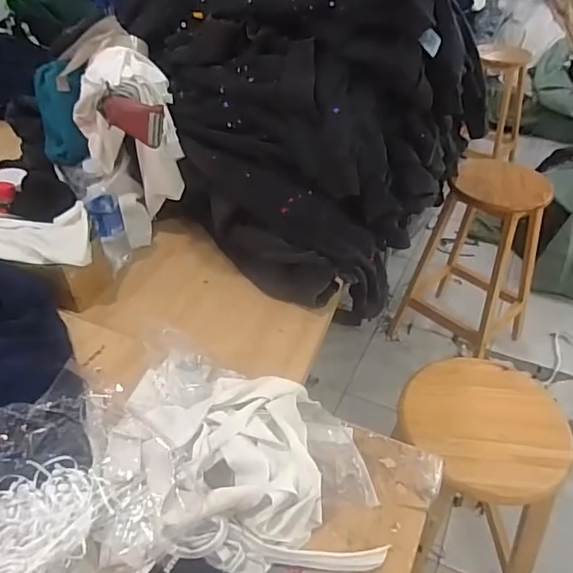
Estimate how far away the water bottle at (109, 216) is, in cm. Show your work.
Edges: (113, 171), (117, 272)
Real size ≈ 18.7 cm
Size in the image = sqrt((117 - 113)^2 + (272 - 171)^2) = 101 px
Focal length ≈ 520 px
Depth = focal length * real size / size in the image = 520 * 18.7 / 101 = 96.3 cm
